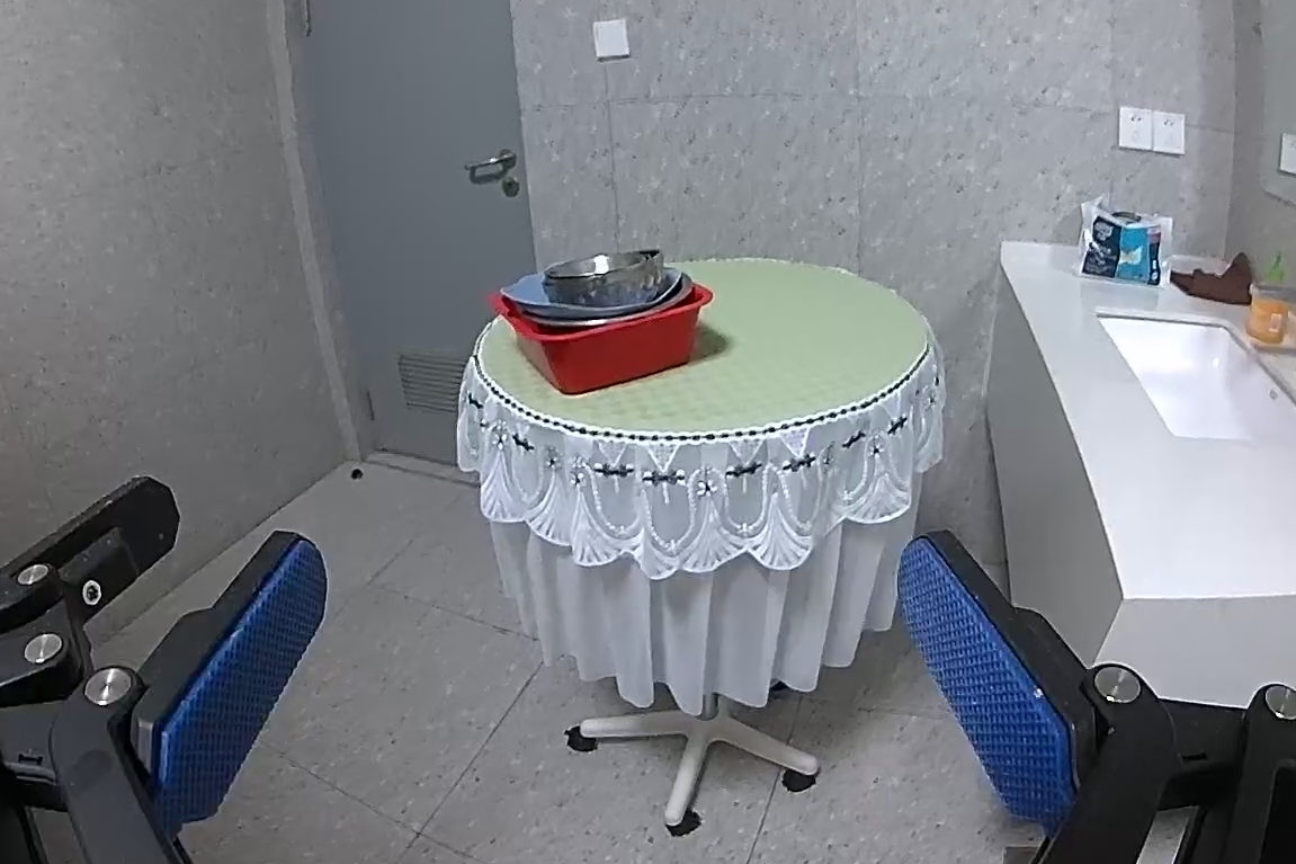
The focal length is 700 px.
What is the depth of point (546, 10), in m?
1.653
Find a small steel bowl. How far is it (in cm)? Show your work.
Location: (631, 290)
Opposite edges: (543, 286), (665, 276)
Size in pixels = √((665 - 543)² + (286 - 276)²) = 122 px
True size ≈ 15.9 cm
Distance = focal length × true size / size in pixels = 700 × 15.9 / 122 = 91.2 cm
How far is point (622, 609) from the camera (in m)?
0.779
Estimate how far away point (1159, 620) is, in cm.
44.6
